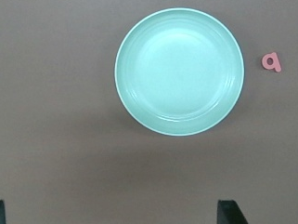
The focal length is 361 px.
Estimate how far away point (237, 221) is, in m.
0.128
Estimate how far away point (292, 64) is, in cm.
56.2
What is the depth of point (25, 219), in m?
0.619
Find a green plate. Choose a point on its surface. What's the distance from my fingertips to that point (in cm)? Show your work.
Where the fingertips would meet: pixel (112, 208), depth ≈ 16.4 cm
Green plate: pixel (179, 72), depth ≈ 56.7 cm
Forward = object depth - fingertip depth = 56.7 - 16.4 = 40.3 cm
Right of the fingertips ≈ 8.1 cm
Down from the fingertips ≈ -6.1 cm
Distance = √(forward² + right² + down²) = √(40.3² + 8.1² + (-6.1)²) = 41.6 cm
